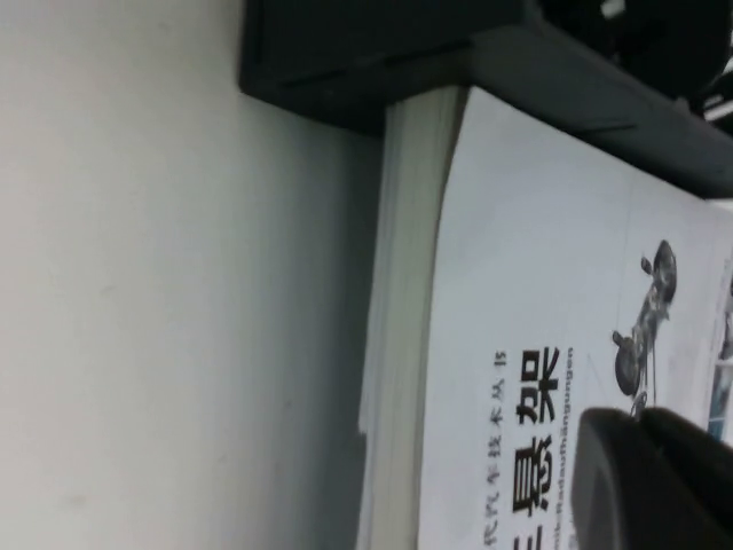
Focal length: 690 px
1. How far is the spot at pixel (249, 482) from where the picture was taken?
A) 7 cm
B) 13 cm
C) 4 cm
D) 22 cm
D
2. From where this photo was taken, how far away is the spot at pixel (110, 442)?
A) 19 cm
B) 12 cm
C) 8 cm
A
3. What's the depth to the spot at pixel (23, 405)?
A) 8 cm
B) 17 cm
B
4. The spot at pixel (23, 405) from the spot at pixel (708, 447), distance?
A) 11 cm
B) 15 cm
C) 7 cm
B
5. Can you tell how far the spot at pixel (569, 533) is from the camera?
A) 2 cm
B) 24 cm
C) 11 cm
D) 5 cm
B
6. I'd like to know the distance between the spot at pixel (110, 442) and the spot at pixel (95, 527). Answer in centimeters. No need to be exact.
2 cm
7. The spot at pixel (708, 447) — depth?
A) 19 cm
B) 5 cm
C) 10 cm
C
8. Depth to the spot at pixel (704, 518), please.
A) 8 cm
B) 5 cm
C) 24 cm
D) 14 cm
A
